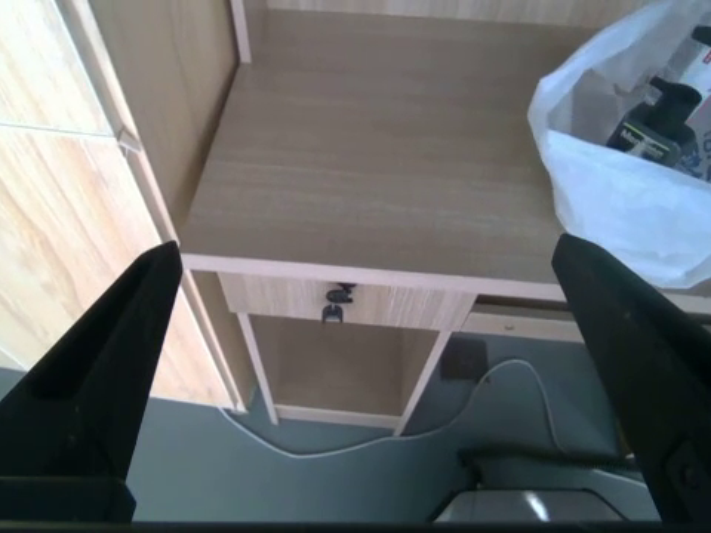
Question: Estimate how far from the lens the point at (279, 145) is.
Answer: 58.5cm

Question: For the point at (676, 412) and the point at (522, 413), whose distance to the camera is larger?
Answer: the point at (522, 413)

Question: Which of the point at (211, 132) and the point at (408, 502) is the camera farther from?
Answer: the point at (408, 502)

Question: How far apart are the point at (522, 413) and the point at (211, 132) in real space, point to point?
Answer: 92.5cm

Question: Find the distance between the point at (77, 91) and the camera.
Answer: 38.1cm

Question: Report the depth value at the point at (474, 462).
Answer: 108.1cm

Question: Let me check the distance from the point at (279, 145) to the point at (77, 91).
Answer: 24.2cm

